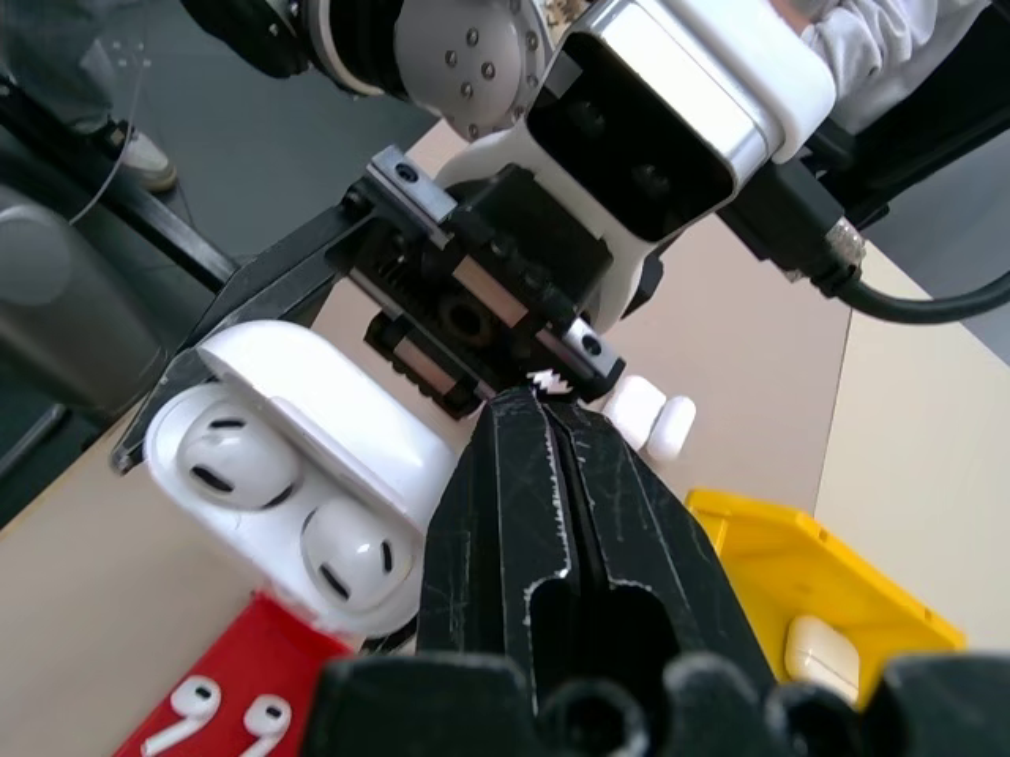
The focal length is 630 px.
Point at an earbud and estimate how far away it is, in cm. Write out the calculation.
Position in the image: (240, 464)
Edge pixels: (193, 423), (283, 500)
Size in the image = √((283 - 193)² + (500 - 423)²) = 118 px
True size ≈ 1.8 cm
Depth = focal length × true size / size in the image = 630 × 1.8 / 118 = 9.6 cm
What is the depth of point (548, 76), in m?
0.112
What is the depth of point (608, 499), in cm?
6.7
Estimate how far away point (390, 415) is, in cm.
9.6
